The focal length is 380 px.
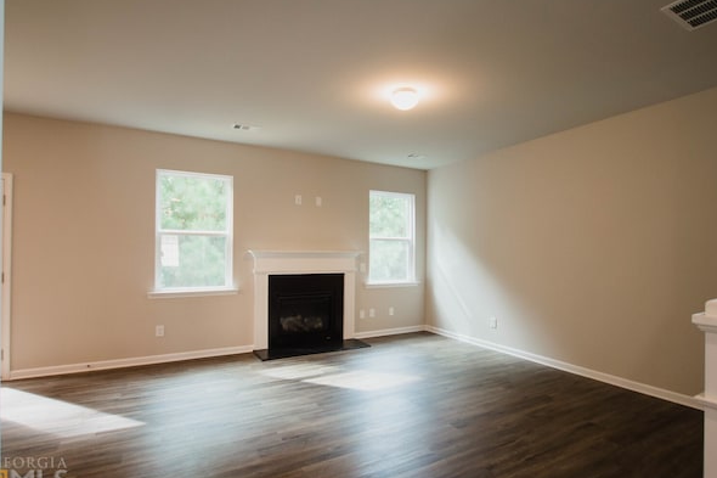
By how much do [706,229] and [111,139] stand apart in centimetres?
576

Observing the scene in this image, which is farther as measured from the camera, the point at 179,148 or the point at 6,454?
the point at 179,148

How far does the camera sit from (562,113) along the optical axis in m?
3.70

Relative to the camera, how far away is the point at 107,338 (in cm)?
416

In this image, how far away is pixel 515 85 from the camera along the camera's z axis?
10.1 feet

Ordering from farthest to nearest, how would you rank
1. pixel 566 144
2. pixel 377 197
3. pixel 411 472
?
pixel 377 197 → pixel 566 144 → pixel 411 472

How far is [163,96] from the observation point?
11.0 feet

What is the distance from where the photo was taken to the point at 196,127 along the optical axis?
421 centimetres

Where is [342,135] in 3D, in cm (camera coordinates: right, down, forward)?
(-19, -121, 449)

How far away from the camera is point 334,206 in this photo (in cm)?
554

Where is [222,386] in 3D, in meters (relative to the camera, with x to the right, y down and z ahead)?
(-1.29, 1.40, 3.63)

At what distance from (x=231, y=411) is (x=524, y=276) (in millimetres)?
3560

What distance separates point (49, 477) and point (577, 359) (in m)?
4.53

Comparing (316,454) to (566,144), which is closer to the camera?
(316,454)

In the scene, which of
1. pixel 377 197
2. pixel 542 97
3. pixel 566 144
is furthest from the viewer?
pixel 377 197

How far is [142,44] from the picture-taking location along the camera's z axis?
251 cm

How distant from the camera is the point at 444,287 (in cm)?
592

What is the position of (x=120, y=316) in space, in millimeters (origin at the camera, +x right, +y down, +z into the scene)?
(-2621, 859, 4226)

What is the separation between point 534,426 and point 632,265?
190cm

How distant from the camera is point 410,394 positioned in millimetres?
3451

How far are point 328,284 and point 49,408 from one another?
3184 mm

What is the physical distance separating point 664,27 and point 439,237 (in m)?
4.02

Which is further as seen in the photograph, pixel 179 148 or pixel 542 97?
pixel 179 148
